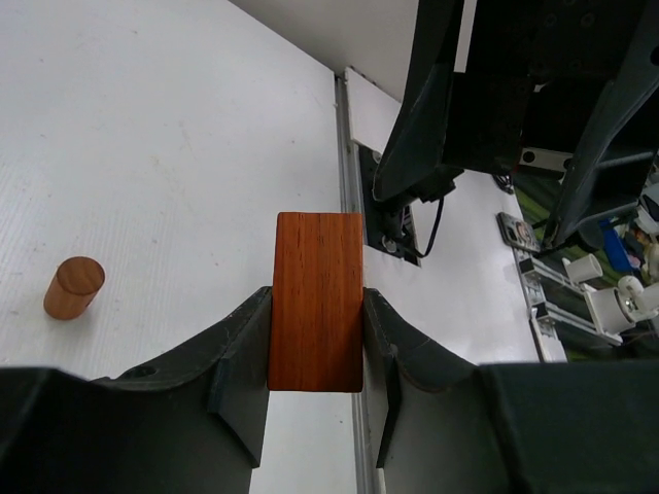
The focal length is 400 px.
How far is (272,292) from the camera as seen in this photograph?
0.435 feet

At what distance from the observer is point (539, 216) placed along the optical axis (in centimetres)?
391.5

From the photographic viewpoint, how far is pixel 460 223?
0.826 metres

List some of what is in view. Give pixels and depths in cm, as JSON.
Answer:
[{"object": "block", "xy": [319, 301], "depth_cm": 12.8}]

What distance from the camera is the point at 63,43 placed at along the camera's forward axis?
397mm

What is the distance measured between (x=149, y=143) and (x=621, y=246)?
5093 mm

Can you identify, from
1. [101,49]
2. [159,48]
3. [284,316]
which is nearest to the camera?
[284,316]

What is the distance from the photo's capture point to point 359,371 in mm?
122

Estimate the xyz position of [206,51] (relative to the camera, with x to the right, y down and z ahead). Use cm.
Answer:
(-16.7, -26.6, 52.9)

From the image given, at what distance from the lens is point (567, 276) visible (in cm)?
105.0

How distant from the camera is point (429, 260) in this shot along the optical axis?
68.6cm

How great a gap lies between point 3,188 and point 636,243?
5662mm

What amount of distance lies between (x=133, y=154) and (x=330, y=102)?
1.235 ft

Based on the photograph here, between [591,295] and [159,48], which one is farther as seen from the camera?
[591,295]

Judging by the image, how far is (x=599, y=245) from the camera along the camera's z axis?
2078 mm

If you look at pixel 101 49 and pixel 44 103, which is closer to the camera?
pixel 44 103

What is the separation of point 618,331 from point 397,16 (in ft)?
3.093

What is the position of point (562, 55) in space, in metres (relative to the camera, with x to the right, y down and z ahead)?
(0.104, -0.089, 0.180)
